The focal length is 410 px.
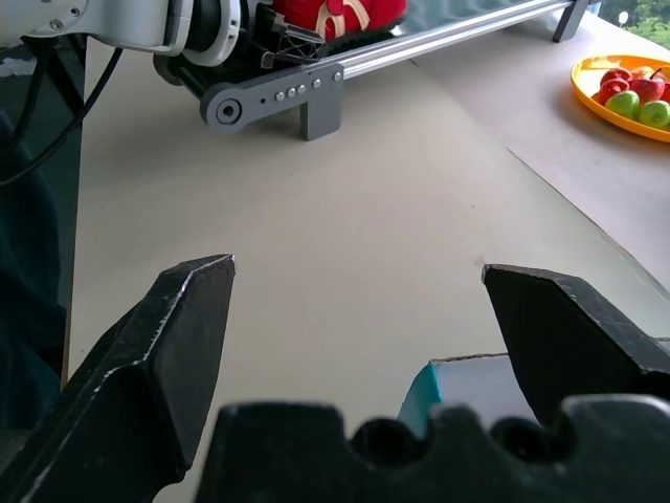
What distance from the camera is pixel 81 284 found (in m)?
0.266

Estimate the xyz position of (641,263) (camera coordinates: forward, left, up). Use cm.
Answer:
(31.1, -23.5, -1.0)

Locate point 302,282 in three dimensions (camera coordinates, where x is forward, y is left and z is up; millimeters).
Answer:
(275, 20, -21)

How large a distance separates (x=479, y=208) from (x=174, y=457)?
1.051 feet

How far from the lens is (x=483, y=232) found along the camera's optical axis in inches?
12.62

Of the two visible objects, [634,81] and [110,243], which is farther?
[634,81]

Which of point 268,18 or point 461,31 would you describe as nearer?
point 268,18

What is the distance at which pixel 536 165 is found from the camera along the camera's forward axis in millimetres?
392

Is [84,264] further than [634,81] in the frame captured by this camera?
No

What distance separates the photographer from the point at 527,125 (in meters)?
0.443

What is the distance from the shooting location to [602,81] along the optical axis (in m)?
0.483

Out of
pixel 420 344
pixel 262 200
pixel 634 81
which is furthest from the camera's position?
pixel 634 81

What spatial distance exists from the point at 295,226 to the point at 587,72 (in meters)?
0.450

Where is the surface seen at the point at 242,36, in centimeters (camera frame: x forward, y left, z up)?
(30.4, 6.6, 15.9)

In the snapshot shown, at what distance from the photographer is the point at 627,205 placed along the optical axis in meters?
0.360

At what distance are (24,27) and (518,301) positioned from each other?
0.259 meters

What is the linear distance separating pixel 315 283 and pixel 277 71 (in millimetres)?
187

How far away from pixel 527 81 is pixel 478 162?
207 mm

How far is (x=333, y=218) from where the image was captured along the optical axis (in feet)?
1.044

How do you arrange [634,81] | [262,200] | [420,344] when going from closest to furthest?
[420,344], [262,200], [634,81]

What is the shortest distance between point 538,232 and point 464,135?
141 millimetres

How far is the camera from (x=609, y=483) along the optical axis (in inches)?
1.67

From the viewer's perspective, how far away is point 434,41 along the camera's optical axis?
1.527 ft
